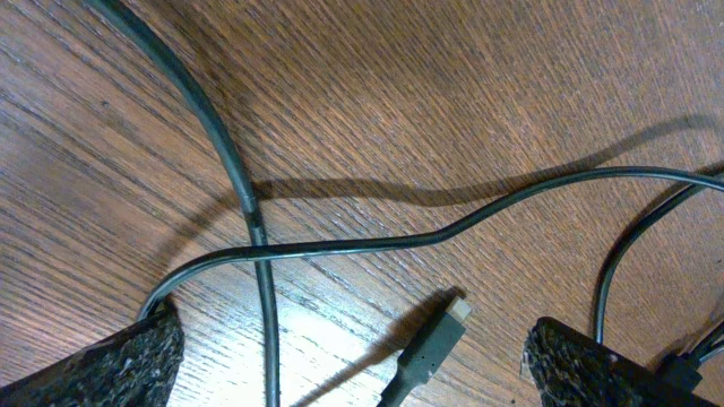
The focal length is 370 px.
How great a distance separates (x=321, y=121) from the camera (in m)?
0.09

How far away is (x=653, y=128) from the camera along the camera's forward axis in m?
0.13

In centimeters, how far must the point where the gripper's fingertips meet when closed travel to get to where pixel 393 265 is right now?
2.5

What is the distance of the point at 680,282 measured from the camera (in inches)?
6.53

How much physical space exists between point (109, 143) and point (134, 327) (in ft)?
0.14

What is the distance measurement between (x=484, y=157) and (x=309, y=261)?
60 millimetres

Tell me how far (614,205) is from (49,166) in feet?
0.56

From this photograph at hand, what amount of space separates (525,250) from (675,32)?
8.5cm

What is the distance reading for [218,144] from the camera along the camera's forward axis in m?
0.09

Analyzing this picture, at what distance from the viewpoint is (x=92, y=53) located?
74mm

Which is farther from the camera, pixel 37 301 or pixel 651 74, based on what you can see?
pixel 651 74

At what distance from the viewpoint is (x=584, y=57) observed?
110 millimetres

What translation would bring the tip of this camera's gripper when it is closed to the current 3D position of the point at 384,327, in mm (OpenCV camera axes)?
(8, 6, 24)

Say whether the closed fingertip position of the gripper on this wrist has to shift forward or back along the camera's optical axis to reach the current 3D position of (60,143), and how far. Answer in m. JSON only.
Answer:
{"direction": "back", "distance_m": 0.019}

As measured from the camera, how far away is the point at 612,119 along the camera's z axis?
0.12 metres

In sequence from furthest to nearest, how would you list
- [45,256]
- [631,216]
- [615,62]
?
[631,216]
[615,62]
[45,256]

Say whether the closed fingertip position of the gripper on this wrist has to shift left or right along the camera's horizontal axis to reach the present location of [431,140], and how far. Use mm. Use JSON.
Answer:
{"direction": "right", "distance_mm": 20}

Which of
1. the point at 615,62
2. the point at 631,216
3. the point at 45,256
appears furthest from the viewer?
the point at 631,216

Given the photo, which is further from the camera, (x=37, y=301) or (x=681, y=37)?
(x=681, y=37)

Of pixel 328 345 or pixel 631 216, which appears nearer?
pixel 328 345

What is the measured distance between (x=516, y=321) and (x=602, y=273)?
42 millimetres

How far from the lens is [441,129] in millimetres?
103

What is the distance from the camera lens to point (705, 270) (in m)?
0.17

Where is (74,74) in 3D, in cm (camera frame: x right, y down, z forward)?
(-5.9, -2.6, 7.4)

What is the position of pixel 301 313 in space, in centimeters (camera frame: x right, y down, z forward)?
(-1.8, 3.2, 10.8)

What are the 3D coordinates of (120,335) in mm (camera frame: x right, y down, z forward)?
(-51, 28, 77)
